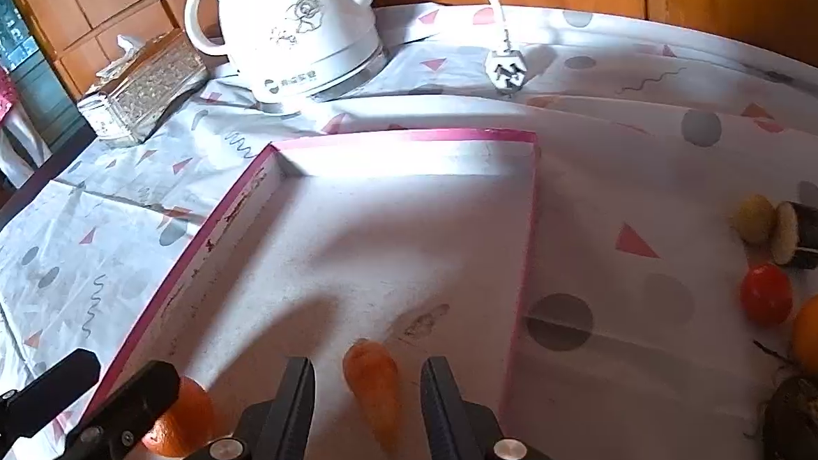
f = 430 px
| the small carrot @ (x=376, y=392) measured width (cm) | 2.0 |
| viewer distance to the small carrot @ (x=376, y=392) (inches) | 6.5 |
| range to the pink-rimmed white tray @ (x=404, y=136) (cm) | 25.8 |
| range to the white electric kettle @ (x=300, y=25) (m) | 0.338 |
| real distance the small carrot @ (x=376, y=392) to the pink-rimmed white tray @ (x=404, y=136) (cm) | 15.9 |
